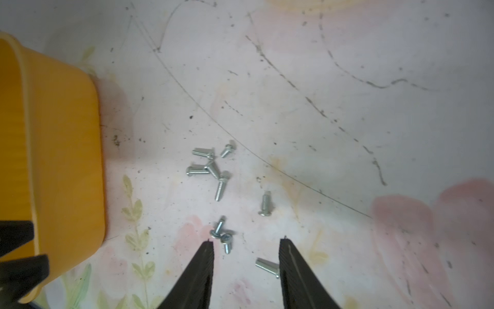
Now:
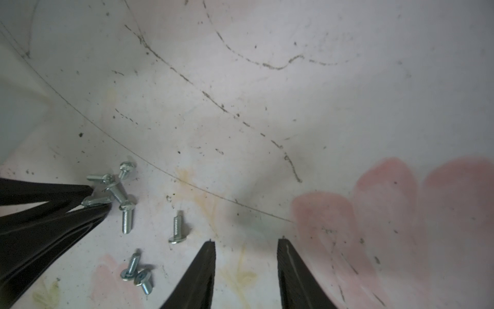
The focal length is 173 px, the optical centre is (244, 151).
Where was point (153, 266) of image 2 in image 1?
[234, 232]
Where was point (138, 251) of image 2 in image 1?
[223, 218]
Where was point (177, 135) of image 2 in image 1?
[276, 129]
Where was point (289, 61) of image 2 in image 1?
[392, 82]
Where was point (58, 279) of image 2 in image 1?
[149, 228]
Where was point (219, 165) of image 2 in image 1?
[309, 159]
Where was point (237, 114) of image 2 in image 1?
[334, 120]
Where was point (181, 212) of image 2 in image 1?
[268, 193]
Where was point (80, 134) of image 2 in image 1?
[190, 117]
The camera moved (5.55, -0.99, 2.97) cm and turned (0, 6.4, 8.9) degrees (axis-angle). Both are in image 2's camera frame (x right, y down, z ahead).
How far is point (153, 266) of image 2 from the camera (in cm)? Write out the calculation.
Same point in image 1: (234, 232)
Lens distortion: small, but non-square pixels can throw off triangulation
Estimated depth ≈ 13.8 cm
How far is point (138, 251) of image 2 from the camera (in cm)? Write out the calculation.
Same point in image 1: (223, 218)
Lens distortion: small, but non-square pixels can throw off triangulation
Estimated depth ≈ 14.0 cm
